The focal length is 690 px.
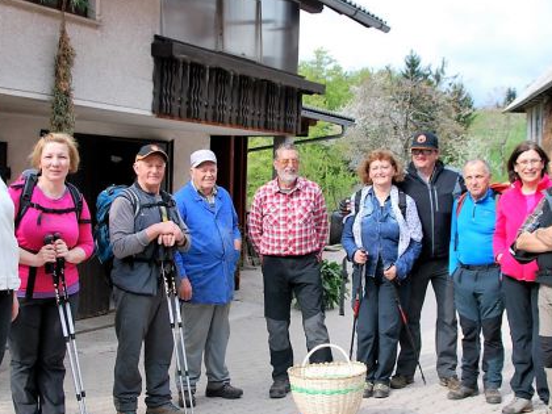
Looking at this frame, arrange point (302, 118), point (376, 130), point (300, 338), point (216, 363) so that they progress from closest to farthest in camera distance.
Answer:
point (216, 363) < point (300, 338) < point (302, 118) < point (376, 130)

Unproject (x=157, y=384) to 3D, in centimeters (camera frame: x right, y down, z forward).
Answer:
(-86, 129, 505)

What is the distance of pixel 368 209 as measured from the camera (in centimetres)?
572

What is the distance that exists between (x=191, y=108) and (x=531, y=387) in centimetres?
549

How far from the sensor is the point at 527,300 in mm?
4958

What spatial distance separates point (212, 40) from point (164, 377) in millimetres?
5629

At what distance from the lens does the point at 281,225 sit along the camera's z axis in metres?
5.69

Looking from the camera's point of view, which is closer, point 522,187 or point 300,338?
point 522,187

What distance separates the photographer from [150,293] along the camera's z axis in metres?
4.88

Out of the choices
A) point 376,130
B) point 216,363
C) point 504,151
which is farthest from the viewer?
point 504,151

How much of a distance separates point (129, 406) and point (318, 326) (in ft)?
5.46

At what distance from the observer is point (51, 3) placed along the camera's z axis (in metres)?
7.16

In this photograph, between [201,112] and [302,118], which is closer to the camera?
[201,112]

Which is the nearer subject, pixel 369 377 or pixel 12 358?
pixel 12 358

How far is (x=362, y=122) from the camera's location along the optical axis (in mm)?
31595

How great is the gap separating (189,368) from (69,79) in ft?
10.9

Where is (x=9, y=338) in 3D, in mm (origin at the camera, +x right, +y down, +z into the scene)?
(-1626, 806, 4295)

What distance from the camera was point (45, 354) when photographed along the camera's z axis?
4377mm

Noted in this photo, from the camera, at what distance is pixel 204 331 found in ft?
18.4

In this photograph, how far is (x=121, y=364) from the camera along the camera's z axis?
4.87m

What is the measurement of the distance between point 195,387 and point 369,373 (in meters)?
1.49

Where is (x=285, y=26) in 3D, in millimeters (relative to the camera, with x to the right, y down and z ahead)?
(162, -2861, 11153)

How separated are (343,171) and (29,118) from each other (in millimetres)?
25152
